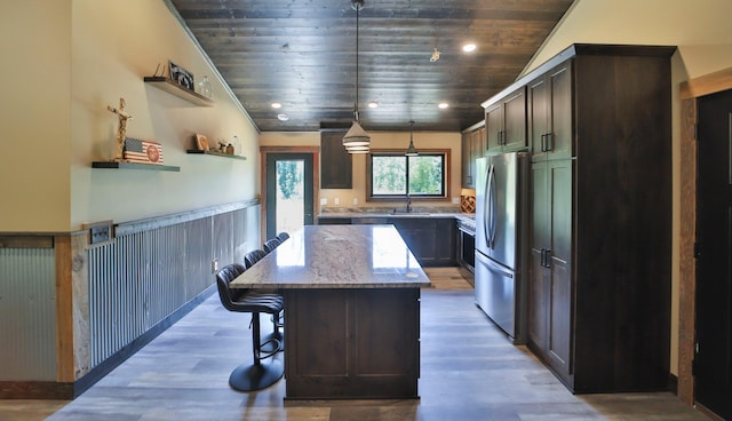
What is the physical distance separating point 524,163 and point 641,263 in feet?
3.75

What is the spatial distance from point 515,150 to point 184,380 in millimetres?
3286

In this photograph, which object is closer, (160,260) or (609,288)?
(609,288)

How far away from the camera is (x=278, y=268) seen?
2590 mm

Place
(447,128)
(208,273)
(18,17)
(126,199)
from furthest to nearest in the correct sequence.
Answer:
(447,128), (208,273), (126,199), (18,17)

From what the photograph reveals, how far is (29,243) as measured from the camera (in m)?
2.57

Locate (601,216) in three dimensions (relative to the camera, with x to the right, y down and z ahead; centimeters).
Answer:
(158, 4, 269)

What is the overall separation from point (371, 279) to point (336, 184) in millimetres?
4625

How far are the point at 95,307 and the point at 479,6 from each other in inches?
165

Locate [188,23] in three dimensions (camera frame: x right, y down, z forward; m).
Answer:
(-1.82, -1.92, 4.10)

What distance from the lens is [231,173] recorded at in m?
5.62

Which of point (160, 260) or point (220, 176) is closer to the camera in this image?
point (160, 260)

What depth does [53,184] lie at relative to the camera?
255 cm

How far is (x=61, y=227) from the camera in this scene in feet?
8.39

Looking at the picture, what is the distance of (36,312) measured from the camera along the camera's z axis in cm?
262

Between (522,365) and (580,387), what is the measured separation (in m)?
0.47

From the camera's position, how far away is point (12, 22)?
2535mm

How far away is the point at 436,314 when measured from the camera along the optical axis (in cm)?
429

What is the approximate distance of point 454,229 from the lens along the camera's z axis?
21.3 ft

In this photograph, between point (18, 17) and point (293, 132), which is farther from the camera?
point (293, 132)

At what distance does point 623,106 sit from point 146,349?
13.4ft

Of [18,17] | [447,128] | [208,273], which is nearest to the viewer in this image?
[18,17]

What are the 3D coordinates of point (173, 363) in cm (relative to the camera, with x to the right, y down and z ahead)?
(-151, 120, 314)
